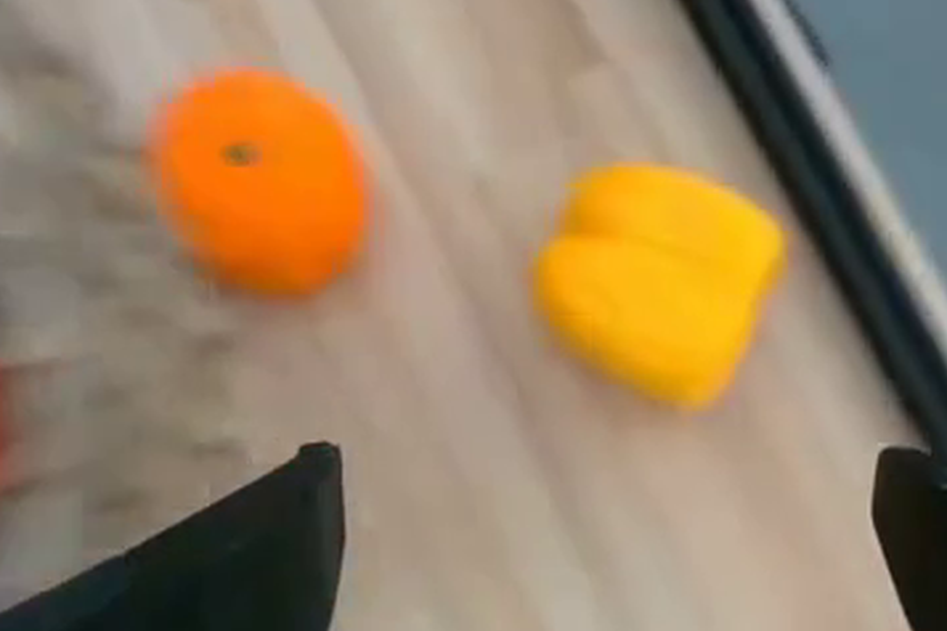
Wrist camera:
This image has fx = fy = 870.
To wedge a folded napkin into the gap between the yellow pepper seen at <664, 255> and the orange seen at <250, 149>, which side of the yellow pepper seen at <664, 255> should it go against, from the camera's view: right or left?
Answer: left
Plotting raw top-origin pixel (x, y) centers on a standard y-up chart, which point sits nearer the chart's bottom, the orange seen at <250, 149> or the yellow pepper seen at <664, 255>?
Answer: the orange
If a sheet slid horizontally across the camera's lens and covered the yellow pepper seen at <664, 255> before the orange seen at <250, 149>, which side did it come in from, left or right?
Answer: right
